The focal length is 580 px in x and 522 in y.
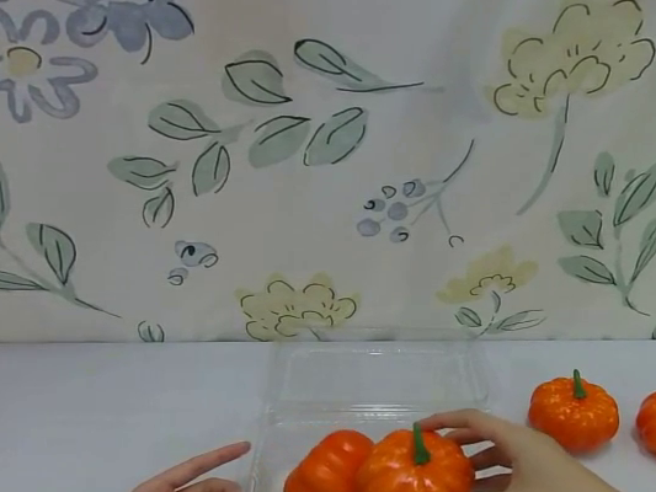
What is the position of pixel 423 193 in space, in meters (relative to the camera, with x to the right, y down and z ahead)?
(0.094, -0.057, 0.569)

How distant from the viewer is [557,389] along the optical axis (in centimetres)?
51.4

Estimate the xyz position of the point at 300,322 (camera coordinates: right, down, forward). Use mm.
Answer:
(-32, 98, 665)

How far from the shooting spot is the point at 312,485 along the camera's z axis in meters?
0.411

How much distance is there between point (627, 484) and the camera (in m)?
0.472

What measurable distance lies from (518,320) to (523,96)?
281 millimetres

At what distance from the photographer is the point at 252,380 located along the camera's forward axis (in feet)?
2.011

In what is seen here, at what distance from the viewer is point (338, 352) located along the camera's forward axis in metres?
0.657

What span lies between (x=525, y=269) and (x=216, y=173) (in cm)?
33.5

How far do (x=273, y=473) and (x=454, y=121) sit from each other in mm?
386

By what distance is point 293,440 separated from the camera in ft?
1.751

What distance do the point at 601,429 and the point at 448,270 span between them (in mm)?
234

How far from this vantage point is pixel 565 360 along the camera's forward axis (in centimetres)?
63.4

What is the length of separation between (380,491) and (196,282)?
14.02 inches

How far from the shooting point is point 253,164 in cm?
56.7

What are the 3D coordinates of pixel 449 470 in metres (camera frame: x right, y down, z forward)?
(0.083, 0.171, 0.371)

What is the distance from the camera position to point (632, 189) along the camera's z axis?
563mm
